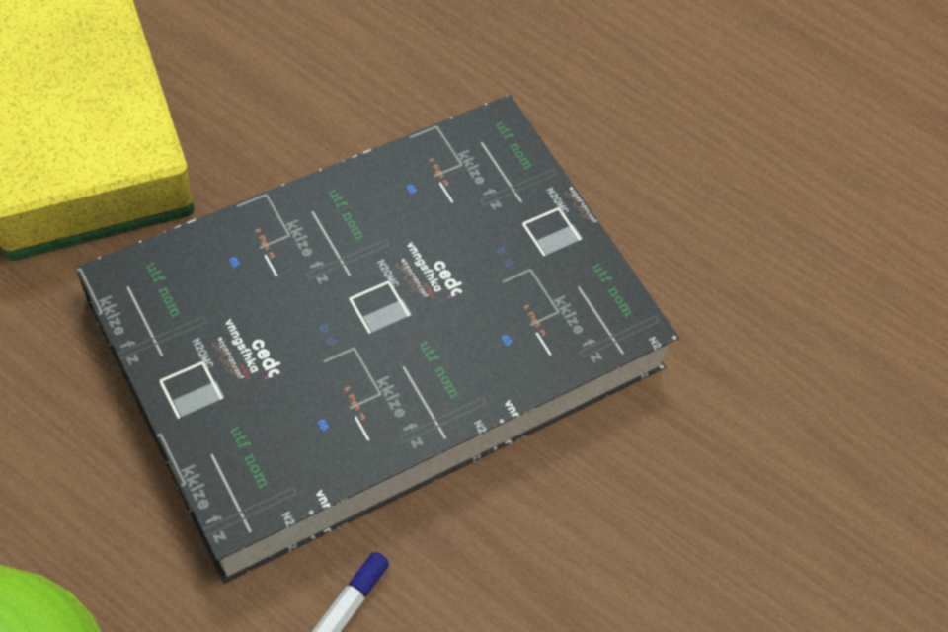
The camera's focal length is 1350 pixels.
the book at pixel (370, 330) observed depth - 468 mm
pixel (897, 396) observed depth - 499 mm
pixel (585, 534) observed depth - 463 mm
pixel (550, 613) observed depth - 448 mm
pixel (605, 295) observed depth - 482 mm
